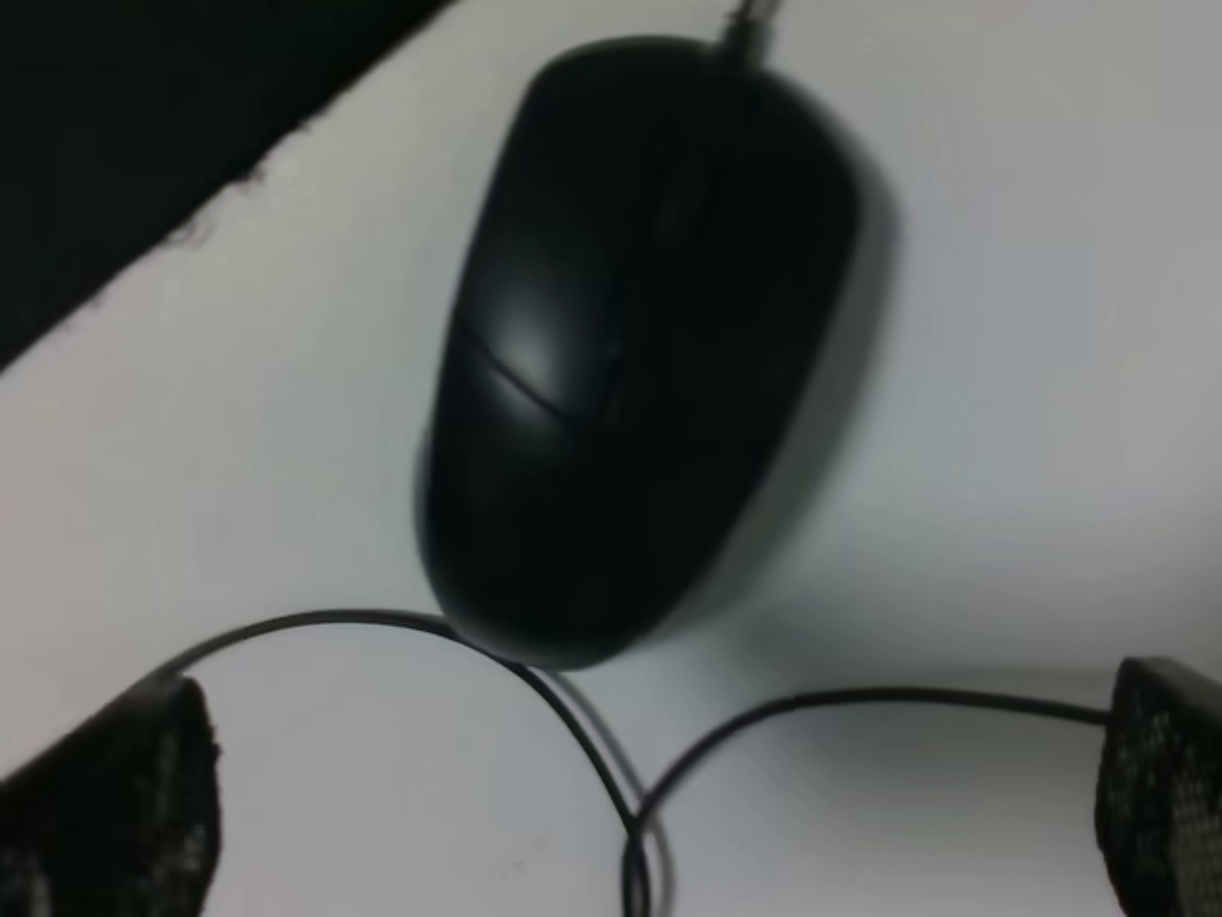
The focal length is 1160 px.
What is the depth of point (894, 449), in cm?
21.6
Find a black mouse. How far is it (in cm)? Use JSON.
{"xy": [659, 256], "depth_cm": 17.6}
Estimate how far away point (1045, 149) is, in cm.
20.2
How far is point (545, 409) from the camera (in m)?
0.178
